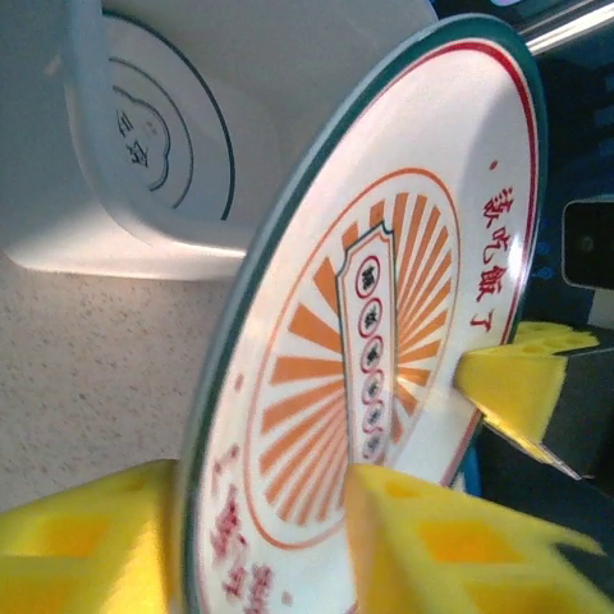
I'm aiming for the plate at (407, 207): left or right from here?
right
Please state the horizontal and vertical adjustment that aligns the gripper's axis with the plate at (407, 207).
0.037 m to the right; 0.037 m up
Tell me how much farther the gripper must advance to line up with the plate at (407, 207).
0.061 m
